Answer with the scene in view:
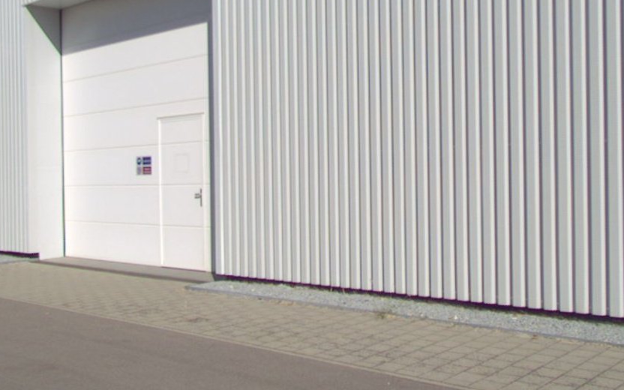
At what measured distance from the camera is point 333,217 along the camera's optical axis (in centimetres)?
833

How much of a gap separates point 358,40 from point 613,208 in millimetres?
3214

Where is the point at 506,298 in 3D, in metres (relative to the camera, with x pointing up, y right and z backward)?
(-0.92, 1.80, -6.90)

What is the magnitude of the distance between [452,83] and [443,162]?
0.76 meters

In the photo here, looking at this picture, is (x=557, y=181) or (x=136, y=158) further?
(x=136, y=158)

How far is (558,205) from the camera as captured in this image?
6614 millimetres

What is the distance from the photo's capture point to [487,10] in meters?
7.00

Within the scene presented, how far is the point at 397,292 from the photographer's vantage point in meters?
7.88

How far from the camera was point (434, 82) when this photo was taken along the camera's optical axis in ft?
24.3

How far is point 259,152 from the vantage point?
358 inches

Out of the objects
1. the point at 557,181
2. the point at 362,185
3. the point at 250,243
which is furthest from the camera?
the point at 250,243

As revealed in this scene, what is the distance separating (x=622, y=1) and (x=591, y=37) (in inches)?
14.9

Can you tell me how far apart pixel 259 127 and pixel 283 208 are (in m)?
1.02

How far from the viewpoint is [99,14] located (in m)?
12.6

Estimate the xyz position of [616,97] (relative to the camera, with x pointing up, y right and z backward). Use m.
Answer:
(0.79, 2.55, -6.21)

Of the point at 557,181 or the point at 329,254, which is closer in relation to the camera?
the point at 557,181

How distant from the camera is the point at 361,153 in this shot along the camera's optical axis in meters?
8.06

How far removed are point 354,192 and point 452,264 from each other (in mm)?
1402

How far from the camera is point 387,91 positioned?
306 inches

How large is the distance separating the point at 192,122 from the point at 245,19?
2280 millimetres

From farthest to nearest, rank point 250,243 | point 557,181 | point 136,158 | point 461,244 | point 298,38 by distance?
point 136,158, point 250,243, point 298,38, point 461,244, point 557,181

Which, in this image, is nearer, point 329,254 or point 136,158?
point 329,254

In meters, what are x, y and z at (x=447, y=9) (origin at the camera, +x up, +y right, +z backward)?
(1.76, 1.32, -7.27)
